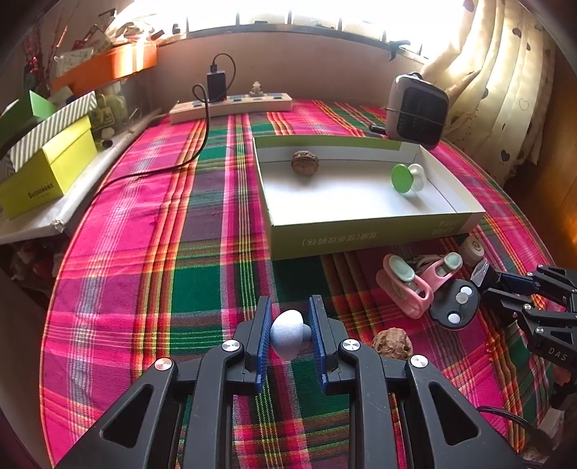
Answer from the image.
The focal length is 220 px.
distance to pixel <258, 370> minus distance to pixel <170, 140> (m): -0.243
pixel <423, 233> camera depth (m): 0.171
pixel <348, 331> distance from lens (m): 0.130
